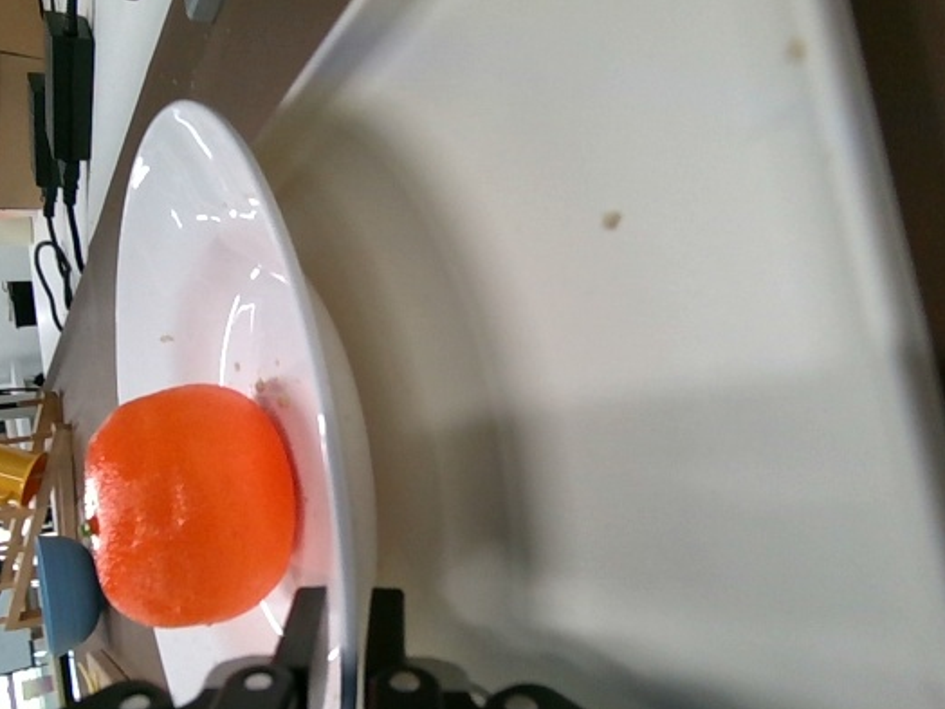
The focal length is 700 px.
Sliding the plate @ (217, 307) over to the orange @ (188, 469) would move it in the image in this vertical direction: down.
In order to be centred horizontally, the plate @ (217, 307) would have to be shifted to the right.
Answer: to be horizontally centred in the photo, the orange @ (188, 469) moves right.
